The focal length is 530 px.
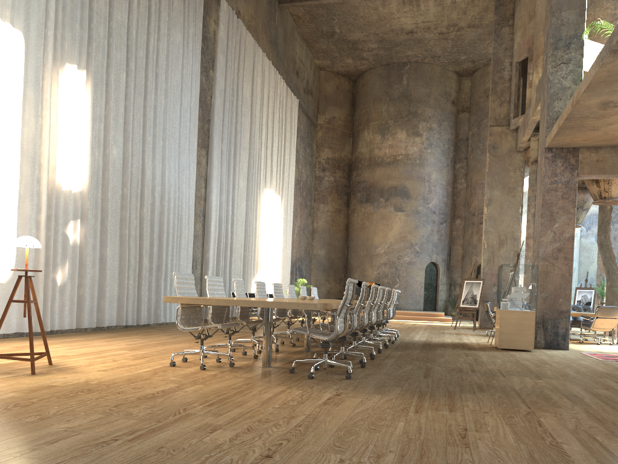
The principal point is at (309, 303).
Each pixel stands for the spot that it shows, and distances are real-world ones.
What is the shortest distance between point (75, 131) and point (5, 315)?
4.96 metres

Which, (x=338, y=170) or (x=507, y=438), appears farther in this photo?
(x=338, y=170)

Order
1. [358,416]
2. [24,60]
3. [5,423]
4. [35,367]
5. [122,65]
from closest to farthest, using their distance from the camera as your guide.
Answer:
[5,423] < [358,416] < [35,367] < [24,60] < [122,65]

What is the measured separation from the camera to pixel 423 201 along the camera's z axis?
2415 cm

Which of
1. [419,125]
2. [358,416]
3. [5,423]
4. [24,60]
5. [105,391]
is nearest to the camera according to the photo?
[5,423]

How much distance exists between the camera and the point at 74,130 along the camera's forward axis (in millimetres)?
8848

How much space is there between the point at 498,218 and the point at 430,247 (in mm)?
7359

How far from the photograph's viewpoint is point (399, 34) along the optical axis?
21549 millimetres

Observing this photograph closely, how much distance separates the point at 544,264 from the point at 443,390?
6378 millimetres

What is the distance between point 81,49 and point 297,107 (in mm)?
13366

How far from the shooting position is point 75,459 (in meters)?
2.54

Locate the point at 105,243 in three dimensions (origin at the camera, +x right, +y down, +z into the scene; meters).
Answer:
(-3.72, -1.10, 9.71)

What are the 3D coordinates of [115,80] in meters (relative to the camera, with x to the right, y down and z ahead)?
(-3.58, -4.14, 9.83)

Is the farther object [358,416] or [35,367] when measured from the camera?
[35,367]

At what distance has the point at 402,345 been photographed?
9.53 meters

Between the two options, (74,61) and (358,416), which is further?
(74,61)

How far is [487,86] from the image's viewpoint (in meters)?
23.9

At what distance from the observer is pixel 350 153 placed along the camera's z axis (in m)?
26.5

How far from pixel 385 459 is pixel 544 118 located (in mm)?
9708

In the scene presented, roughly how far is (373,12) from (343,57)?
3.91 meters

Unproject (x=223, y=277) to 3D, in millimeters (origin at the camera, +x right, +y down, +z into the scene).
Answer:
(-2424, -742, 15054)

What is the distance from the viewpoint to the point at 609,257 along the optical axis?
52.9ft

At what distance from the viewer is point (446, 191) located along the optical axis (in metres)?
24.7
